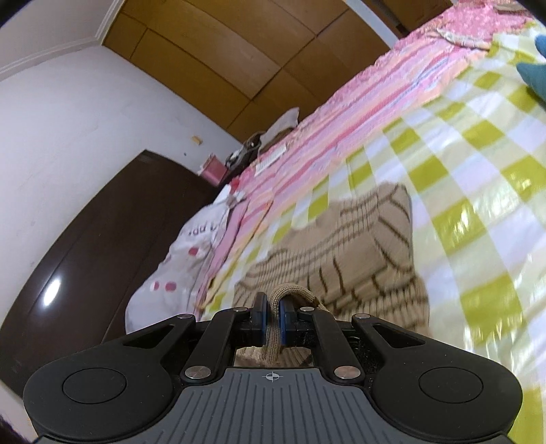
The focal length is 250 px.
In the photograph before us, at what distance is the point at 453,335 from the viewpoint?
0.574 feet

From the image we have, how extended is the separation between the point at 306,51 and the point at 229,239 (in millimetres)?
1797

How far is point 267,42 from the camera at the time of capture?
5.556ft

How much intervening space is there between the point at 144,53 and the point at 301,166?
2273mm

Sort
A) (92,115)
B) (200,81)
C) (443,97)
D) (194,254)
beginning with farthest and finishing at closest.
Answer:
(200,81), (92,115), (194,254), (443,97)

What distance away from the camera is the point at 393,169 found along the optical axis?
1.242 feet

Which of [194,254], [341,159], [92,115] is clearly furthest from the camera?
[92,115]

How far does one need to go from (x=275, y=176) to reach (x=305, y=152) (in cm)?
18.4

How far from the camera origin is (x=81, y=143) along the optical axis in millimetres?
1195

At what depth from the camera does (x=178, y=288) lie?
2.351 ft

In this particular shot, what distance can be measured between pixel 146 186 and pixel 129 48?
1.797 metres

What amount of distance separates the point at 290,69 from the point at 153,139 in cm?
127.0

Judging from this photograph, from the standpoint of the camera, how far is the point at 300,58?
1.761 meters

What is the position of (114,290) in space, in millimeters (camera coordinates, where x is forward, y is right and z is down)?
(904, -666, 230)

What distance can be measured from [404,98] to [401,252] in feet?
1.535

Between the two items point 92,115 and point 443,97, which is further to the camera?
point 92,115

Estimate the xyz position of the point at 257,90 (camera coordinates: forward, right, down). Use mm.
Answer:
(2010, -148, -1293)

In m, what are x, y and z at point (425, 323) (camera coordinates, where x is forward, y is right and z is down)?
(0.197, 0.141, 0.081)

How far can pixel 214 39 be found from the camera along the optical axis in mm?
1694

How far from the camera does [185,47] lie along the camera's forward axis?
174.7cm

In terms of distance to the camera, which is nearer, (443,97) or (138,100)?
(443,97)

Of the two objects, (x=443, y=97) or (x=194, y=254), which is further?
(x=194, y=254)

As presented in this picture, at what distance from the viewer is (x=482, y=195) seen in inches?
8.51
